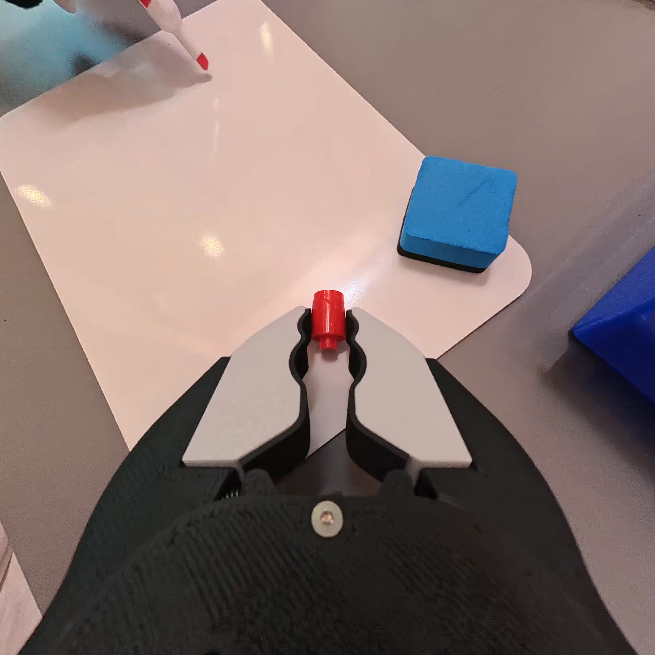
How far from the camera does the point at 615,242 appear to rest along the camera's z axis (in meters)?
0.152

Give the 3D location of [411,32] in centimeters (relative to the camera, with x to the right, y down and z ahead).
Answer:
(6.2, -21.7, 20.2)

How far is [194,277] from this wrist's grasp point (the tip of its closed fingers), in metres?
0.083

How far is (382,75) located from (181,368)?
0.772ft

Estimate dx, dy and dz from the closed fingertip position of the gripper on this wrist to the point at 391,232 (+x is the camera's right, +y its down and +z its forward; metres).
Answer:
(0.037, -0.048, 0.016)

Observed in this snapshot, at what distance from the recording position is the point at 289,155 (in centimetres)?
18.0

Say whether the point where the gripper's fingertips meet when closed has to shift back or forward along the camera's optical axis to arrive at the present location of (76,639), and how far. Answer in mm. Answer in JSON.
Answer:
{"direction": "back", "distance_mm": 107}

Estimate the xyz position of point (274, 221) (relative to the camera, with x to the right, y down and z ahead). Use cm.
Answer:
(-3.2, -6.5, 16.8)

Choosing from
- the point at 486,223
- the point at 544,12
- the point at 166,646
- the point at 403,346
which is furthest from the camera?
the point at 544,12

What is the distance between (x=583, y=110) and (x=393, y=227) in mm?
149

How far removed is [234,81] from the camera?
19.9 cm

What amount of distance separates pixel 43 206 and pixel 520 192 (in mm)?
303

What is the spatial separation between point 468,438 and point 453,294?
0.098 m

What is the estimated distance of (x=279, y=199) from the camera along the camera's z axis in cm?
17.1

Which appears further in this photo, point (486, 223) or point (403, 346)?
point (486, 223)

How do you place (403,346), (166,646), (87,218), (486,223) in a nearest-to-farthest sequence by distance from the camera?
(166,646) < (403,346) < (486,223) < (87,218)

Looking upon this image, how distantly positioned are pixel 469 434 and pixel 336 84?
236mm

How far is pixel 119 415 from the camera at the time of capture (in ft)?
0.471

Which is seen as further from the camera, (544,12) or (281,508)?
(544,12)

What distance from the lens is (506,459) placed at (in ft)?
0.209

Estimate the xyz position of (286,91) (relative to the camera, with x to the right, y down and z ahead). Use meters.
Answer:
(-0.029, -0.166, 0.194)

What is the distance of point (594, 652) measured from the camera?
37 mm

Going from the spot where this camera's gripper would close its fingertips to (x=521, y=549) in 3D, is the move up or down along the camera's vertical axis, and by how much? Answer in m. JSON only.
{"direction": "down", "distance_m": 0.047}

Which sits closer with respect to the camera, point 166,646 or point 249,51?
point 166,646

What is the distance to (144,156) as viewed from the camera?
0.612 ft

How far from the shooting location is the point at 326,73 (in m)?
0.196

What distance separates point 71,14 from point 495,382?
0.428m
